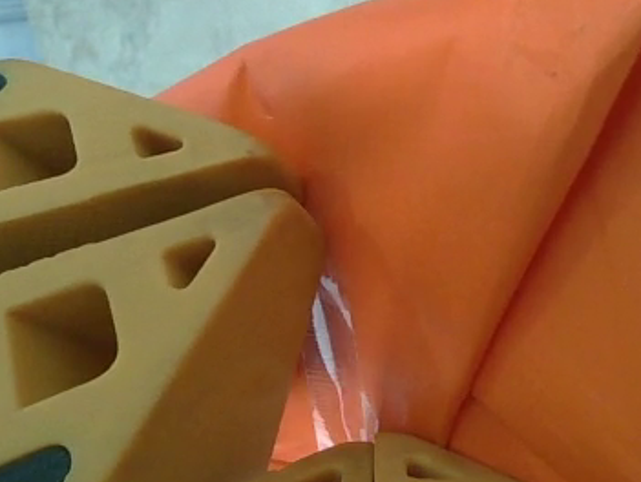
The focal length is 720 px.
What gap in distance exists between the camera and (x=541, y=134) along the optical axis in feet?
0.20

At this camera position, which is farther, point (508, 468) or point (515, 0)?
point (508, 468)

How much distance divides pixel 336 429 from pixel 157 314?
1.88 inches

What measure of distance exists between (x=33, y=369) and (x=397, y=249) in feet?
0.13

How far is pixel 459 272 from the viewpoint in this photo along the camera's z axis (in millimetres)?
75

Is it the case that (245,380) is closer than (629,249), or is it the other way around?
(629,249)

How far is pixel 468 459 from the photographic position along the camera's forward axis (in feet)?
0.28

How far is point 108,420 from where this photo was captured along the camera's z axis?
0.07 m

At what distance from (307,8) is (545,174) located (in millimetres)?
278

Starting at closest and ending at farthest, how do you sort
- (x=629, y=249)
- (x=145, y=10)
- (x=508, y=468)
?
(x=629, y=249) → (x=508, y=468) → (x=145, y=10)

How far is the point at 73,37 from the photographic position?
21.94 inches

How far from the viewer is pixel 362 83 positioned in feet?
0.26

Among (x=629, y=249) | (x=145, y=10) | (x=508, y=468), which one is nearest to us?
(x=629, y=249)

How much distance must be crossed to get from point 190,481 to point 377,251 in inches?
1.27

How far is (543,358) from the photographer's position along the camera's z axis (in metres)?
0.07

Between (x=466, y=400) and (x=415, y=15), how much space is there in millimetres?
44

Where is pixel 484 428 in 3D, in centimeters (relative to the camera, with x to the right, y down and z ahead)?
(1.9, 2.1, 8.2)

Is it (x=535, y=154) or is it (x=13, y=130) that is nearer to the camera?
(x=535, y=154)

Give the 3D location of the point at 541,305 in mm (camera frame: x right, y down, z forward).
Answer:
(21, 6, 68)

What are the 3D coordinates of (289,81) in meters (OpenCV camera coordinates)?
(-0.004, -0.020, 0.088)

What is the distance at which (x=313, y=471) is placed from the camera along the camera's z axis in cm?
8.3

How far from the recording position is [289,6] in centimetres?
33.0

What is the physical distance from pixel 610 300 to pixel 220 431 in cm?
4.3
